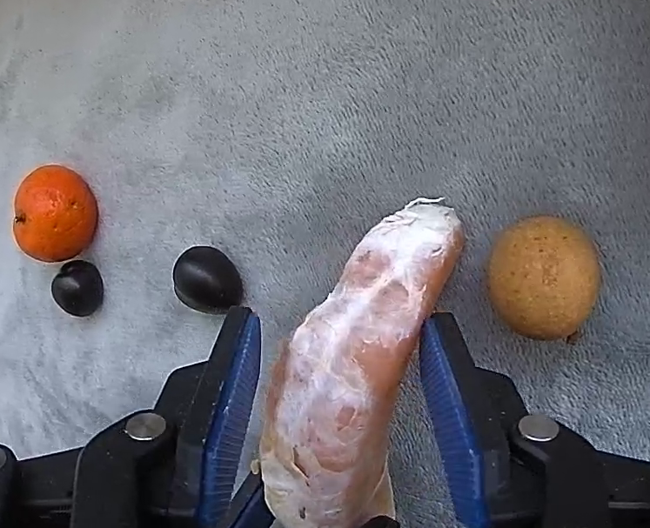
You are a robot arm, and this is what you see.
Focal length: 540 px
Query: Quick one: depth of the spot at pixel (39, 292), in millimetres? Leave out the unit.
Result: 244
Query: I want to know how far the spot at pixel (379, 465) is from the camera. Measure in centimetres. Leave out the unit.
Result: 12.2
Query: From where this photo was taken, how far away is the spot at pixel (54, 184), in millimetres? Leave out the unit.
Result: 195
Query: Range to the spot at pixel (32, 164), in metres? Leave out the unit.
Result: 0.230
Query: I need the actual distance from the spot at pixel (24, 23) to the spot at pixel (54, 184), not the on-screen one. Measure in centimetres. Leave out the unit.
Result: 9.8
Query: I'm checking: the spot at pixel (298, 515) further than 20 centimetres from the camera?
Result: No.
